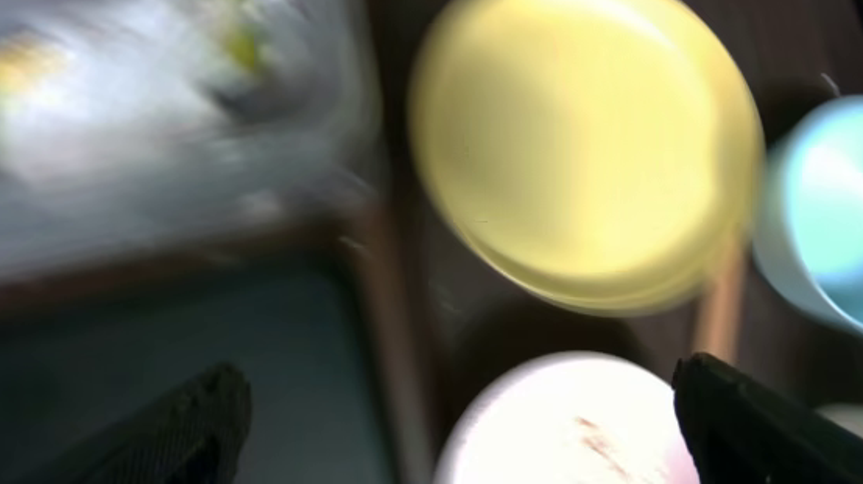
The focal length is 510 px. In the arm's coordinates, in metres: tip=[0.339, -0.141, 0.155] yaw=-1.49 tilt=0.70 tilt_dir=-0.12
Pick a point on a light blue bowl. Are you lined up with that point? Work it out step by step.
Light blue bowl: pixel (852, 227)
Spot straight below the gripper: (400, 346)
Offset right in the image ≈ 0.258 m
Offset up in the image ≈ 0.066 m
Image right, in the arm's axes = (cos(yaw), sin(yaw)) = (cos(-1.49), sin(-1.49)) = (0.081, -0.997)
Image up, in the arm's axes = (-sin(yaw), cos(yaw)) = (0.997, 0.081)
Move = offset right × image right + offset up × image up = 0.258 × (0.081, -0.997) + 0.066 × (0.997, 0.081) = (0.087, -0.252) m
New position = tip + move = (0.339, -0.141) + (0.087, -0.252) = (0.426, -0.393) m
Length of the move = √(0.087² + (-0.252)²) = 0.267 m
Lined up (within 0.02 m)? 0.267 ≥ 0.02, so no
